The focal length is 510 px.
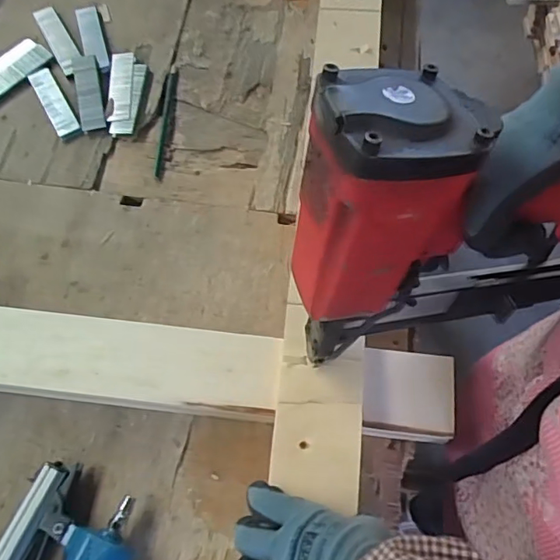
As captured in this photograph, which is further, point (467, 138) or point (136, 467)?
point (136, 467)

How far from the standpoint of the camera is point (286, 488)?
40.1 centimetres

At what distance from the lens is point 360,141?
0.233 metres

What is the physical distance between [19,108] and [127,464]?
439 mm

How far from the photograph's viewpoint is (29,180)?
0.583 m

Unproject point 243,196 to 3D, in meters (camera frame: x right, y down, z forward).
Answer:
(-0.042, -0.094, 0.579)

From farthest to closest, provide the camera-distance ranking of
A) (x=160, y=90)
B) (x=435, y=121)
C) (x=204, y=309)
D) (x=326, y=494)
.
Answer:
(x=160, y=90)
(x=204, y=309)
(x=326, y=494)
(x=435, y=121)

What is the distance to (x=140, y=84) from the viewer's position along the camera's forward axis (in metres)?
0.623

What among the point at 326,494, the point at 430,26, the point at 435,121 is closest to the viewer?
the point at 435,121

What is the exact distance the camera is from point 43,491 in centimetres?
44.1

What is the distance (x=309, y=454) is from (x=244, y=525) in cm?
7.3

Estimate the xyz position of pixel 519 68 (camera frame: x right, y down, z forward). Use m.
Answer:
(0.709, -0.624, 1.515)

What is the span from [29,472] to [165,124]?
404 mm

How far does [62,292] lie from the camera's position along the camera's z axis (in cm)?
53.1

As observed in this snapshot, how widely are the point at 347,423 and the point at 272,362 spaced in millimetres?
87

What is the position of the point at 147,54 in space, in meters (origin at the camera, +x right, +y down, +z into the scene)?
(-0.168, -0.285, 0.649)

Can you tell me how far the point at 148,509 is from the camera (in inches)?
17.89

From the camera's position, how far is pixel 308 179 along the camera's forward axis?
0.289 m

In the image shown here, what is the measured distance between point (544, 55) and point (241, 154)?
1.085 metres

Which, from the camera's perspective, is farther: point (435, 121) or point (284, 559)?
point (284, 559)

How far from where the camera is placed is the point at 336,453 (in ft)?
1.349

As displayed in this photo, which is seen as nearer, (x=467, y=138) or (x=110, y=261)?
(x=467, y=138)

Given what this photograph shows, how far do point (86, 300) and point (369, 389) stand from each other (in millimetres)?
298
